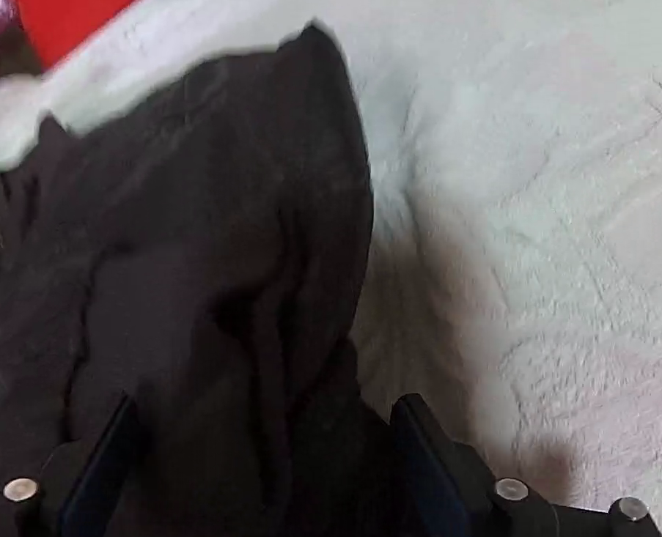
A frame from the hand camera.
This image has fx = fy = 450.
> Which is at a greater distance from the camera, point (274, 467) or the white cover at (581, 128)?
the white cover at (581, 128)
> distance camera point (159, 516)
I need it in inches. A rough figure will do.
about 4 inches
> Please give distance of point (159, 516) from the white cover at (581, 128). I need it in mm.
about 177 millimeters
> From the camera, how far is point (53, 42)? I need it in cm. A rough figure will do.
about 54 centimeters
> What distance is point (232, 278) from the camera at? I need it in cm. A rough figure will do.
about 11 centimeters
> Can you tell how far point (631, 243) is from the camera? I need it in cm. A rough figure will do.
about 12 centimeters
